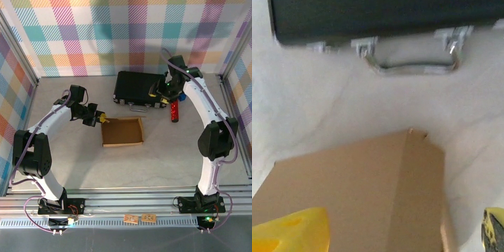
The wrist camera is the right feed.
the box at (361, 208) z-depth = 23.1 centimeters
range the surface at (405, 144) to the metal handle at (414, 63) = 8.5 centimeters
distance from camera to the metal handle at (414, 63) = 28.2 centimeters
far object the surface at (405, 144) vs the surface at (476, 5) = the surface at (405, 144)
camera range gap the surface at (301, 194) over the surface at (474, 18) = 9.7 centimeters
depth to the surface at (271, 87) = 42.7 centimeters
